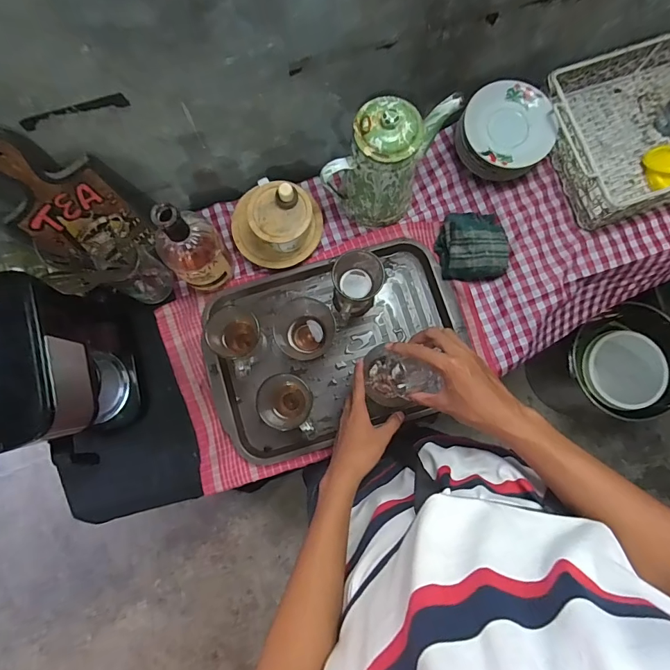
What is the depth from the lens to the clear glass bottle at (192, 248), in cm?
63.1
